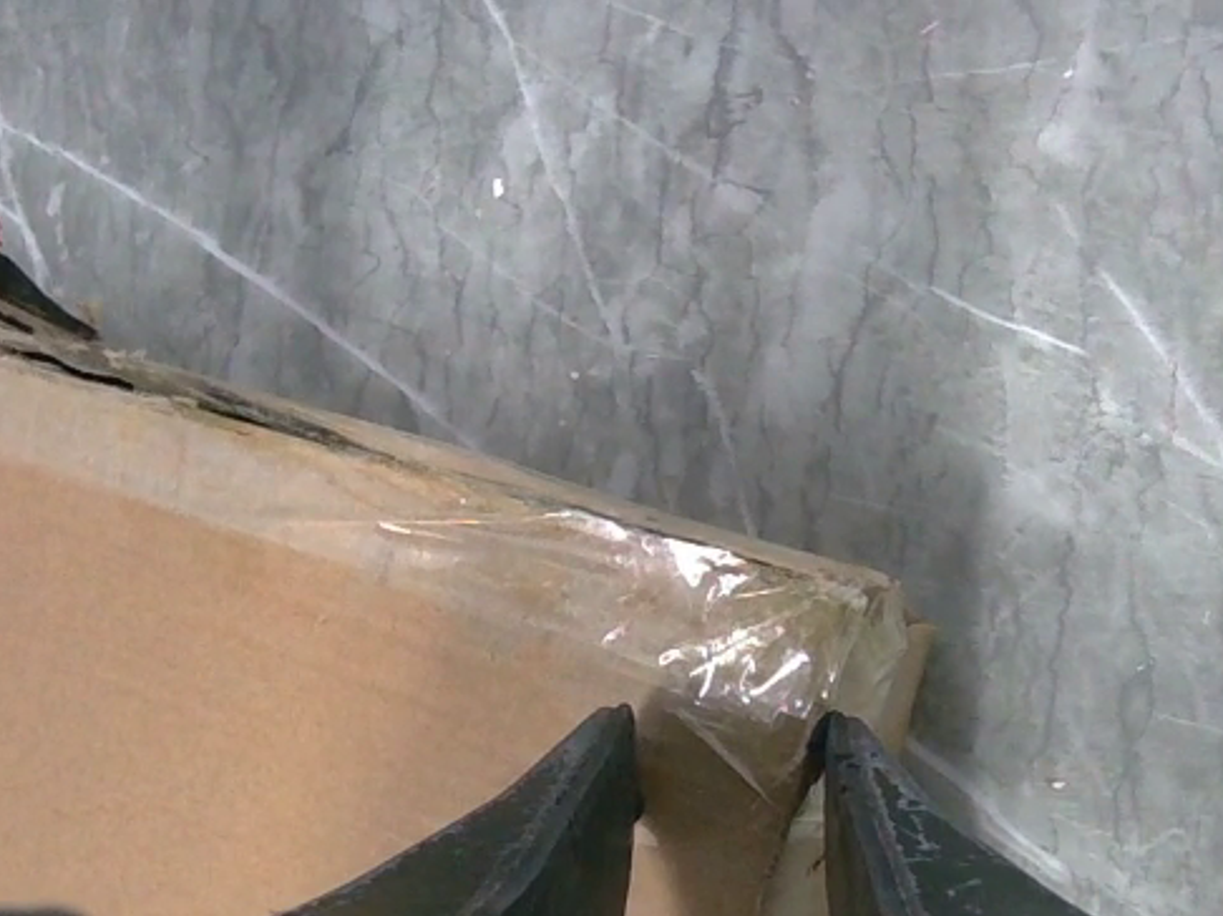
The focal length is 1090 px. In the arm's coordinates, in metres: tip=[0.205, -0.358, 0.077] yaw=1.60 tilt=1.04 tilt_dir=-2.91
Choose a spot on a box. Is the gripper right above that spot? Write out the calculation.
Box: at (159, 630)
Going straight down, the gripper lands at: (737, 733)
Gap right in the picture ≈ -0.104 m
Gap up in the picture ≈ 0.016 m
Picture right, in the arm's axes = (cos(yaw), sin(yaw)) = (cos(1.60), sin(1.60)) = (-0.029, 1.000)
Picture up, in the arm's axes = (-sin(yaw), cos(yaw)) = (-1.000, -0.029)
Move = gap right * picture right + gap up * picture up = -0.104 * (-0.029, 1.000) + 0.016 * (-1.000, -0.029) = (-0.013, -0.104) m
New position = tip + move = (0.205, -0.358) + (-0.013, -0.104) = (0.192, -0.462) m
Distance to move = sqrt((-0.013)^2 + (-0.104)^2) = 0.105 m
Lined up (within 0.02 m)? 0.105 >= 0.02, so no
